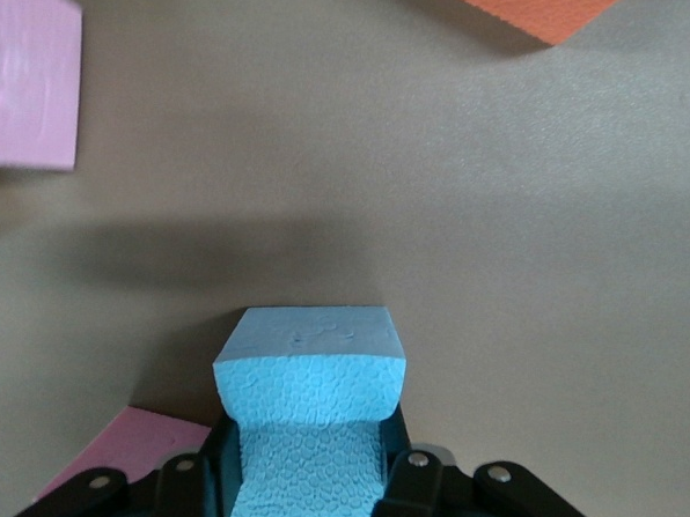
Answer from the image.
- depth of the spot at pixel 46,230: 19.5 centimeters
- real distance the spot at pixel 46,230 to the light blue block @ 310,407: 14.8 centimeters
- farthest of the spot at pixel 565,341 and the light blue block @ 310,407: The spot at pixel 565,341
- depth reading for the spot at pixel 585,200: 18.5 centimeters
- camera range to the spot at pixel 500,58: 17.8 centimeters
